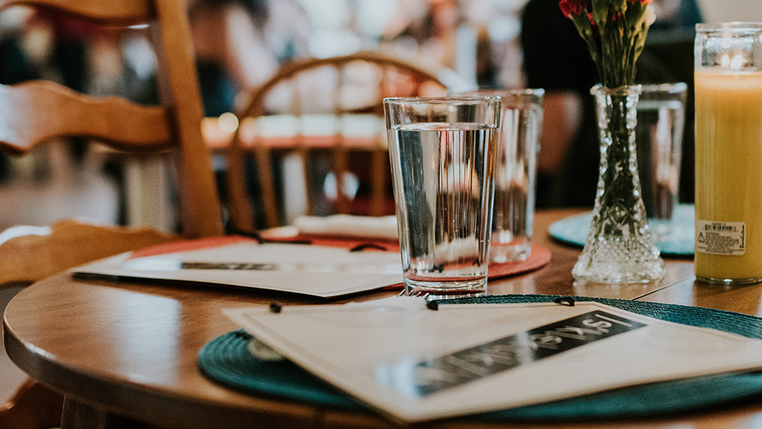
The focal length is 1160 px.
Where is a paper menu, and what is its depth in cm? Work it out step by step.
Location: (264, 266)
Edges: (73, 270), (398, 270)
Size in pixels = 398 − 73 = 325 px
Physical size ≈ 27.7 cm
Depth = focal length × physical size ÷ size in pixels = 1160 × 27.7 ÷ 325 = 98.9 cm
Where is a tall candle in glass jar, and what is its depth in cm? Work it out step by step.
Location: (731, 152)
Edges: (728, 283), (731, 23)
Size in pixels = √((731 − 728)² + (283 − 23)²) = 260 px
Physical size ≈ 20.2 cm
Depth = focal length × physical size ÷ size in pixels = 1160 × 20.2 ÷ 260 = 90.1 cm
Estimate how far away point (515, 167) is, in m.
1.043
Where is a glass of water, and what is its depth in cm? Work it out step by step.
Location: (443, 190)
Edges: (442, 97), (445, 295)
Size in pixels = √((445 − 442)² + (295 − 97)²) = 198 px
Physical size ≈ 13.8 cm
Depth = focal length × physical size ÷ size in pixels = 1160 × 13.8 ÷ 198 = 80.8 cm
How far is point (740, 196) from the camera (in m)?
0.902
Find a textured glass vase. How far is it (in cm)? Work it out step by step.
Location: (618, 201)
Edges: (616, 89), (619, 281)
Size in pixels = √((619 − 616)² + (281 − 89)²) = 192 px
Physical size ≈ 15.5 cm
Depth = focal length × physical size ÷ size in pixels = 1160 × 15.5 ÷ 192 = 93.6 cm
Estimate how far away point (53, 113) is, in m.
1.229
